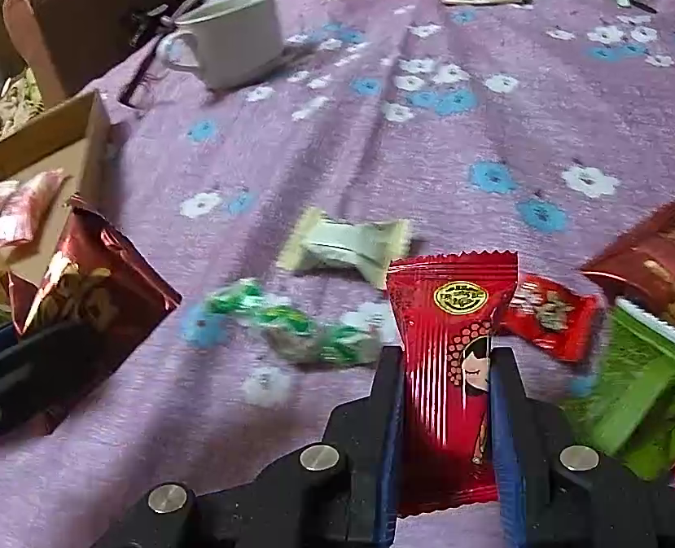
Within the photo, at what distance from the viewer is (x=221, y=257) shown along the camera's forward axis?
24.9 centimetres

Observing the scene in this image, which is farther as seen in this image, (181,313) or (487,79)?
(487,79)

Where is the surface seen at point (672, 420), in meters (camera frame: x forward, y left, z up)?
(0.119, -0.095, -0.046)

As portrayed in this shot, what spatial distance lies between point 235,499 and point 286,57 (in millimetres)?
401

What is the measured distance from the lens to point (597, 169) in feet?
0.722

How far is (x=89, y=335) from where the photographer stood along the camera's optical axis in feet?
0.434

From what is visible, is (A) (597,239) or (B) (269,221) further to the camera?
(B) (269,221)

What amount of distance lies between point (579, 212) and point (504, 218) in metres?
0.036

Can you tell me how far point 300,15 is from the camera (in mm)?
492

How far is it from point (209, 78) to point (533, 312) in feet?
1.062

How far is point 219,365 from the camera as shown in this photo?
0.207m

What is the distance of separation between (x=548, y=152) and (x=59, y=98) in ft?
4.827

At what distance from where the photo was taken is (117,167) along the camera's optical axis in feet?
1.176

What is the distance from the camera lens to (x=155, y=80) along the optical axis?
0.450m

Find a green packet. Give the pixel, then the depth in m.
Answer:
(652, 392), 0.116 m

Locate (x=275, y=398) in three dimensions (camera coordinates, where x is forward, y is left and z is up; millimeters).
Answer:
(190, 25, -48)

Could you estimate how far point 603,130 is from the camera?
236 millimetres

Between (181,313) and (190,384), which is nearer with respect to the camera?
(190,384)
